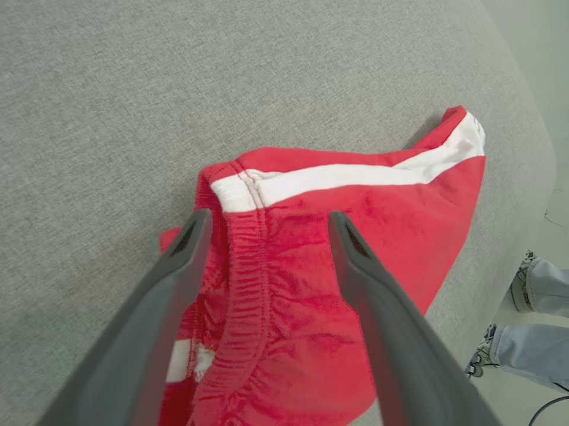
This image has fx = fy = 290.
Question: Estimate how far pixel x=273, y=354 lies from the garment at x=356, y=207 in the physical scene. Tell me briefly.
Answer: approx 89 mm

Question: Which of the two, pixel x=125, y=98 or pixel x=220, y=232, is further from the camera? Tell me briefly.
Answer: I think pixel x=125, y=98.

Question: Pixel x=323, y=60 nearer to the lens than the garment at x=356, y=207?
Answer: no

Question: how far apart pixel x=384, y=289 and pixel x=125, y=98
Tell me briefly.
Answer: Around 170 mm.

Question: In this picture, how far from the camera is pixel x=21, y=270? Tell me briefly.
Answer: I'd estimate 126 mm.

